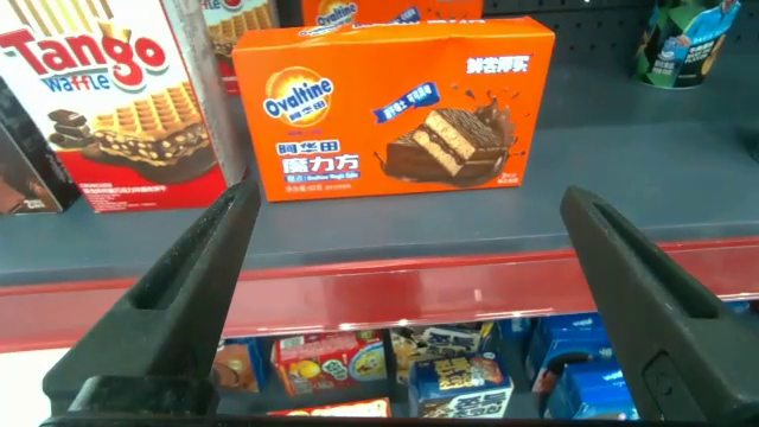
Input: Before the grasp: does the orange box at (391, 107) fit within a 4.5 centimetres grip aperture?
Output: no
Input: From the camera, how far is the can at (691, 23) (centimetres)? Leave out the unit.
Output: 36.6
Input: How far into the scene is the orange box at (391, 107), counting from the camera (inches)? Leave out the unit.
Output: 8.3
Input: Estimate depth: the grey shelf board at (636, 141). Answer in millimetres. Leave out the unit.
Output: 312
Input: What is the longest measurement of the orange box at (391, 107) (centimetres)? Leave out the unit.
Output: 15.9
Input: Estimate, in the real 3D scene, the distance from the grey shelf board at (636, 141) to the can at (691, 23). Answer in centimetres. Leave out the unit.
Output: 15.7
